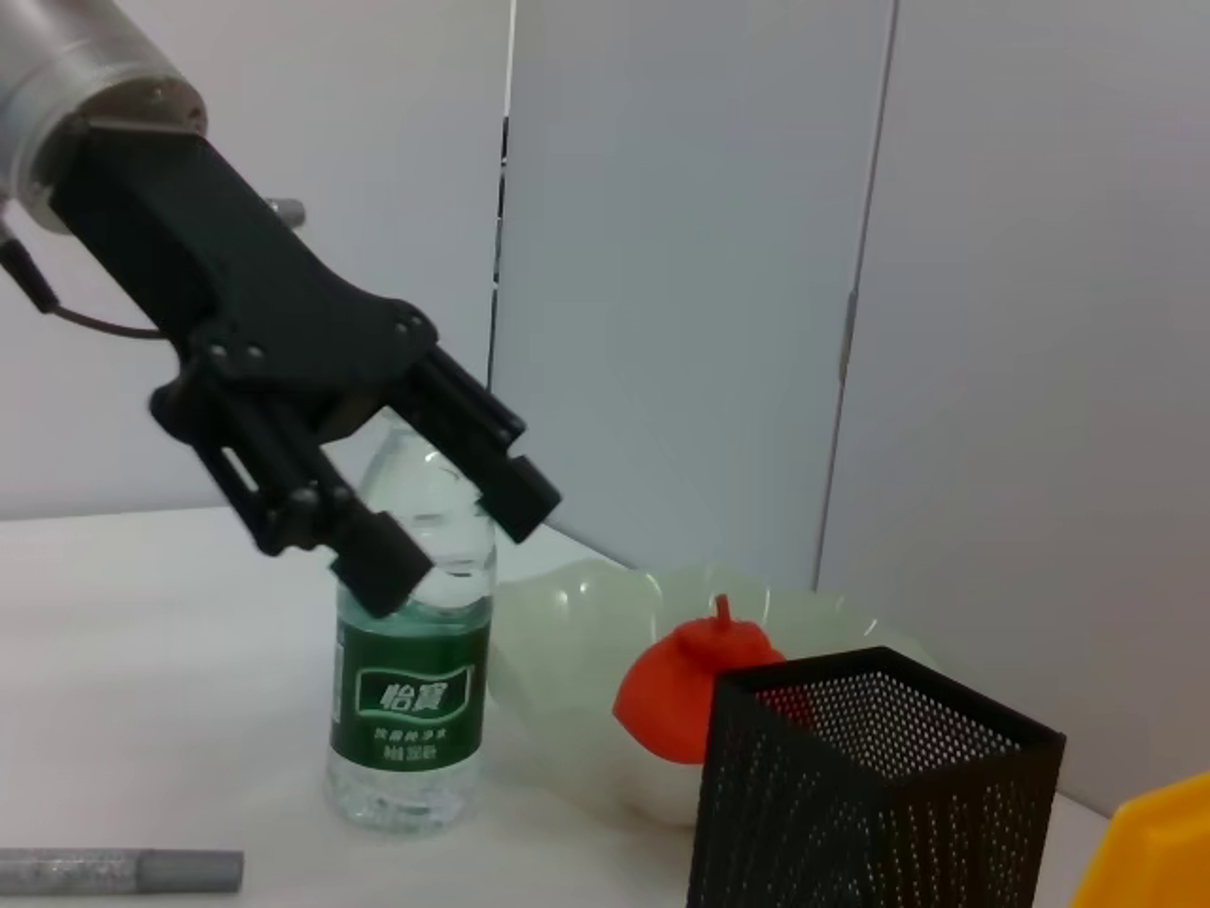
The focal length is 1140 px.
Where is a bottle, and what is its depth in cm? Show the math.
Position in the image: (413, 663)
Opposite edges: (336, 623), (491, 636)
Size in pixels = √((491 − 336)² + (636 − 623)²) = 156 px
True size ≈ 5.8 cm
Depth = focal length × true size / size in pixels = 1140 × 5.8 / 156 = 42.4 cm
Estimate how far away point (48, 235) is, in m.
0.759
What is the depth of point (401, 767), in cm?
43.0
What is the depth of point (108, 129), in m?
0.335
